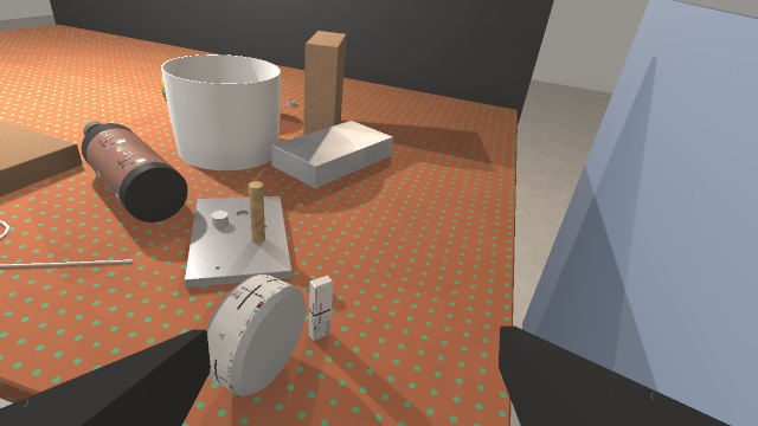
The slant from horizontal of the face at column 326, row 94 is 90°.
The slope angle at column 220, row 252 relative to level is 0°.
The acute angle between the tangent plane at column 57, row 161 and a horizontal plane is 90°.
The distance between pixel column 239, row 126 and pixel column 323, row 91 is 16.9 centimetres.
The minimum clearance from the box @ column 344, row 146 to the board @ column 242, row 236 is 6.0 centimetres.
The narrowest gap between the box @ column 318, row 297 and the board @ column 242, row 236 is 7.6 centimetres.
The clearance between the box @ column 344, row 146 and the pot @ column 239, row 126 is 1.1 centimetres.
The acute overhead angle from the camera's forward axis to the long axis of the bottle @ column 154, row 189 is 48°.
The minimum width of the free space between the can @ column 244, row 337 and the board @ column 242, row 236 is 7.3 centimetres.
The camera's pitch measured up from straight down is 59°.
